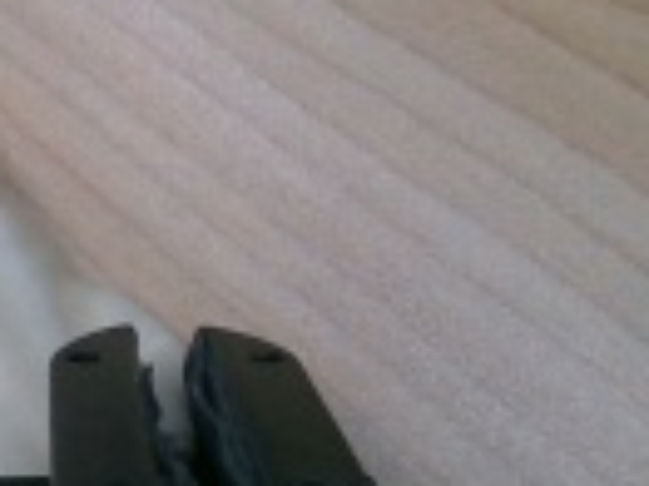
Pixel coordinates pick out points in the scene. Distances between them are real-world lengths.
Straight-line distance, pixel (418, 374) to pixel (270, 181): 2.8 cm.
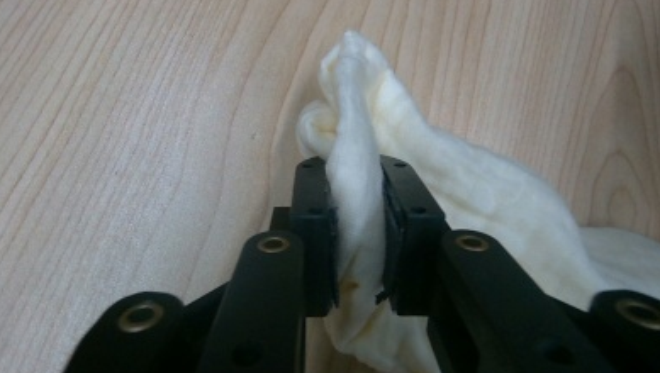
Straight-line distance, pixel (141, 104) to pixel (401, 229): 9.1 cm.
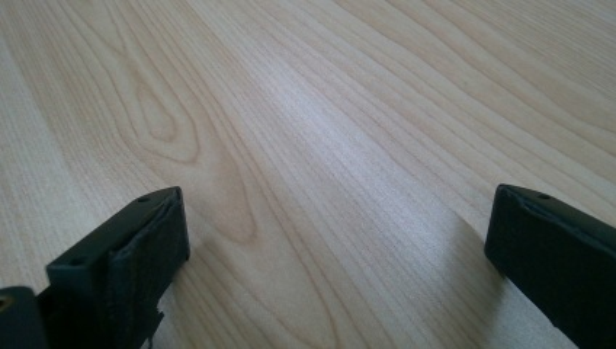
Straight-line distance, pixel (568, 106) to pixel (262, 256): 12.9 cm.
